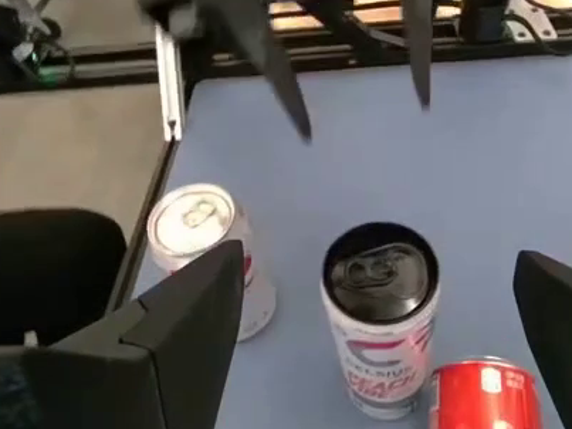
From the gripper, is the red can at pixel (486, 411) toward the left or right edge of the image? right
Relative to the tall can at pixel (381, 274), is the red can at pixel (486, 411) up or down in the image? down
To put the tall can at pixel (381, 274) where the red can at pixel (486, 411) is, should it go right or left in the photo? right
